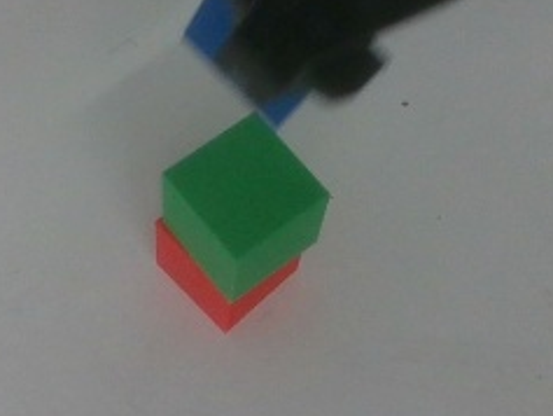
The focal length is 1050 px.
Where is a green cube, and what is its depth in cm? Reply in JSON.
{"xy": [243, 195], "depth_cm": 41.5}
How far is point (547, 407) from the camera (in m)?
0.50
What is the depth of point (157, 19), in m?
0.60
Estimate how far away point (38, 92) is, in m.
0.58
